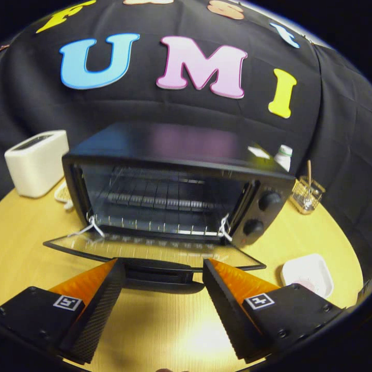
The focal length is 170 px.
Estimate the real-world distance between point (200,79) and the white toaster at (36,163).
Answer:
630mm.
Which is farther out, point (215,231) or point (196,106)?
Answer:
Point (196,106).
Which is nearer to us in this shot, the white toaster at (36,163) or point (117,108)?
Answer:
The white toaster at (36,163).
